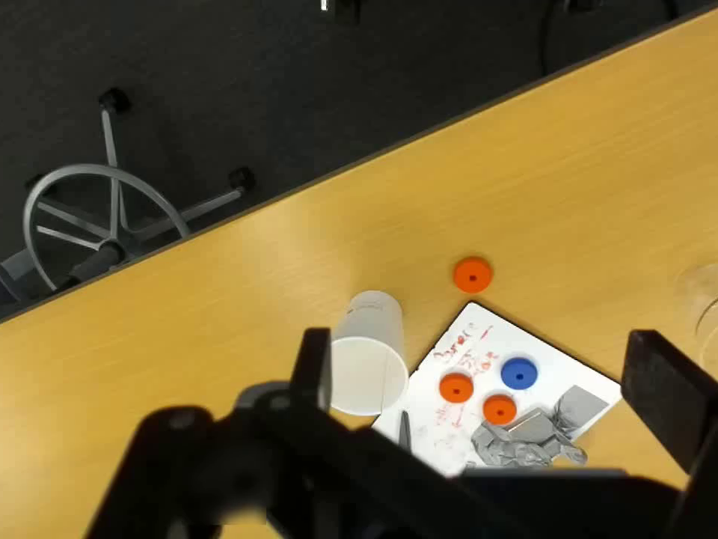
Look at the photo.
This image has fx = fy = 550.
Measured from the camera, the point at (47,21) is 1.589 metres away.
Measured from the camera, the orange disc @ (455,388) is 0.599 metres away.
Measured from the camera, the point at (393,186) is 0.519 metres away.
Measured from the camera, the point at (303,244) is 0.566 metres away.
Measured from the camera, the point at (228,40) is 1.512 metres away.
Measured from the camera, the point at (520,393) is 0.597 metres away.
